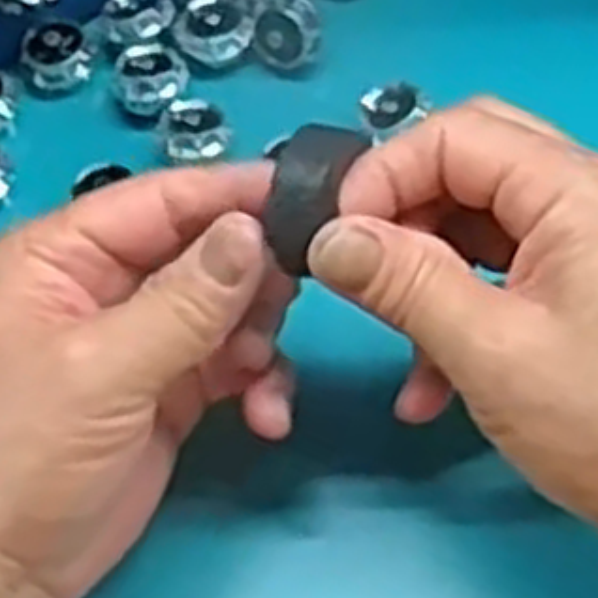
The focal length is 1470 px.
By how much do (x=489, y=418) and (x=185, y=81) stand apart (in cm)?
19.8

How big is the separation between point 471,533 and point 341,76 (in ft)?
0.569

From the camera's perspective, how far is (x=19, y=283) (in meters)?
0.355

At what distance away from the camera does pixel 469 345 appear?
330 millimetres

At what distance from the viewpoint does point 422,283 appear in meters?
0.341

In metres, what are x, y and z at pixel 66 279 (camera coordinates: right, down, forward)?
(-0.055, -0.005, 0.355)

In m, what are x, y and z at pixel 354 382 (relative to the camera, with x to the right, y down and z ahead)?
(0.016, 0.024, 0.416)

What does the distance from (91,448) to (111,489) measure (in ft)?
0.053

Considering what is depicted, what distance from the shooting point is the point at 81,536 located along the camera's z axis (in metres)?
0.352

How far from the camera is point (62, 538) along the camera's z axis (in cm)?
34.9

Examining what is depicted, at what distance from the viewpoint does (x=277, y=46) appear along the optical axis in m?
0.486

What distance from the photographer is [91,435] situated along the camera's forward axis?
33.9 centimetres

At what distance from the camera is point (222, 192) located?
0.367 metres

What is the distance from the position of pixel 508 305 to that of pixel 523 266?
0.011 m

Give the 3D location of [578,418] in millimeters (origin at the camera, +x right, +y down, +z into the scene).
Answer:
(61, 26, 320)

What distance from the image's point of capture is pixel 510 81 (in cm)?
49.1
